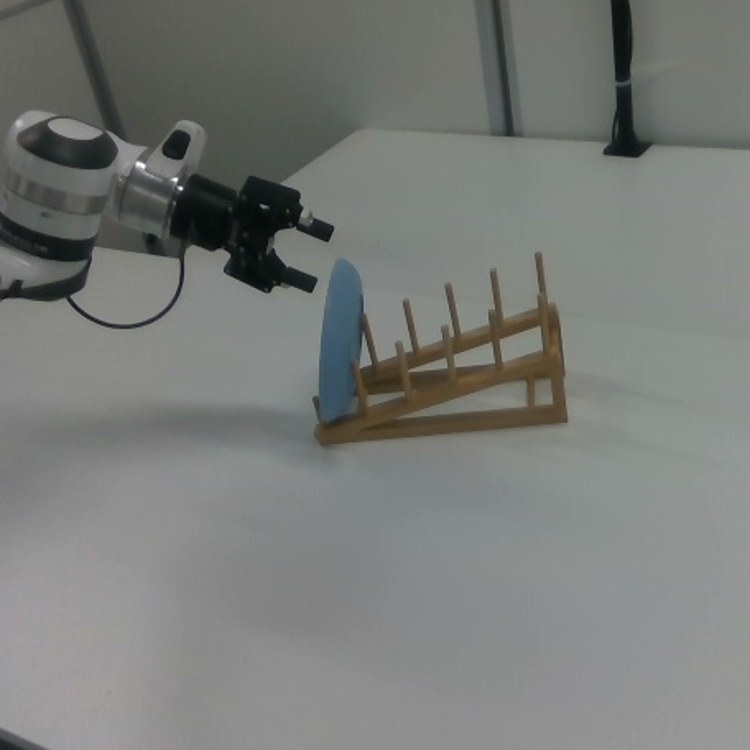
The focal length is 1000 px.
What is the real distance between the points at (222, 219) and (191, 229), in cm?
3.6
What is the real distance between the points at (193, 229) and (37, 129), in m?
0.18
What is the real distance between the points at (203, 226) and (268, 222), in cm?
7.0
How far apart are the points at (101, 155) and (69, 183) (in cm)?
4.7
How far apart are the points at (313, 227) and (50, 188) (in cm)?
26.4
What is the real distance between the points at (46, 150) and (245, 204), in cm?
20.6
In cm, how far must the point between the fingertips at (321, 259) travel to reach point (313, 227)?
5.5
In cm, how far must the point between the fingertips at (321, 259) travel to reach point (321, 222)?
5.5
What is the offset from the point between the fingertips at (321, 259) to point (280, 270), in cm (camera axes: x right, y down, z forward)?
-5.2, 1.1, 2.8
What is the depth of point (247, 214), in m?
1.08
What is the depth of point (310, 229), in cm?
108.5
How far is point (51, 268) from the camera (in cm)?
100.0
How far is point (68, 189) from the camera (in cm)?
97.3
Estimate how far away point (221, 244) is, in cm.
112.7
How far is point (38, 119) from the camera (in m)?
1.05
